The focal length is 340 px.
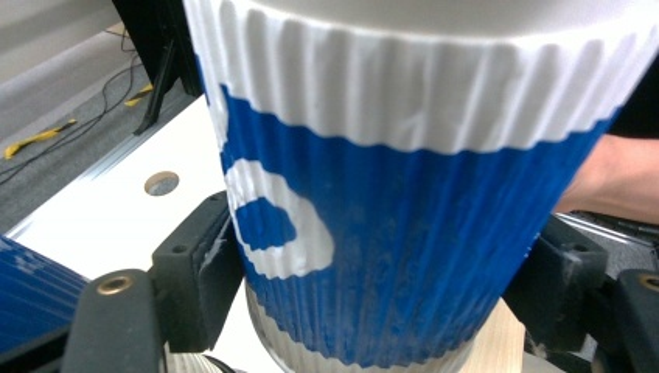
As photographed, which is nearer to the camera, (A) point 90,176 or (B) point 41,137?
(A) point 90,176

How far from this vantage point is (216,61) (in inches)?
1.75

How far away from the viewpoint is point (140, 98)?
5.350 feet

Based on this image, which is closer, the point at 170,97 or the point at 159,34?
the point at 159,34

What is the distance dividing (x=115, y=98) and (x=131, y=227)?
148.2 cm

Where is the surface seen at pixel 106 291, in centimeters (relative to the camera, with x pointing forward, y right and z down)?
(6.2, -4.1, 2.0)

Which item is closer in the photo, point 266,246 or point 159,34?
point 266,246

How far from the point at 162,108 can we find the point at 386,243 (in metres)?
1.75

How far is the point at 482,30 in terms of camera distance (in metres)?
0.03

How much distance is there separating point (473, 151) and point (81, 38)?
1.93 metres

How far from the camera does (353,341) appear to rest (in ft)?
0.22

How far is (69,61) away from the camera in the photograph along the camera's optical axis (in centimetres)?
174.1

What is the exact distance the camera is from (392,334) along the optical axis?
0.06 meters

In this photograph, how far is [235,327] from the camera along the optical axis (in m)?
0.37

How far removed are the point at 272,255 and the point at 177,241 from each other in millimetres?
25

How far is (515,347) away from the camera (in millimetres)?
372

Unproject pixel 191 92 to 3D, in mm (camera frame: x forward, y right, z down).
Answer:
(1624, -660, -453)
